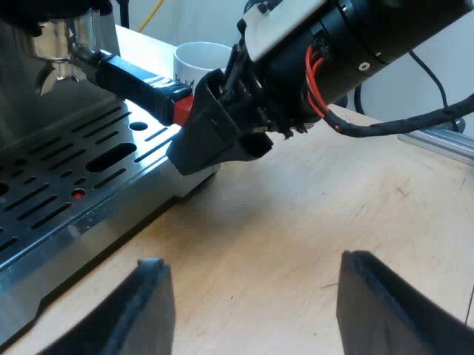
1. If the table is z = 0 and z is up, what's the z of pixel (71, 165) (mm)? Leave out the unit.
57
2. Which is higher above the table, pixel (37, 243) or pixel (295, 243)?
pixel (37, 243)
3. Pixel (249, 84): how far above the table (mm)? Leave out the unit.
193
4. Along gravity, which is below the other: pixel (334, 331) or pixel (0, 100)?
pixel (334, 331)
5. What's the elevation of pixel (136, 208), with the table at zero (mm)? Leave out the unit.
40
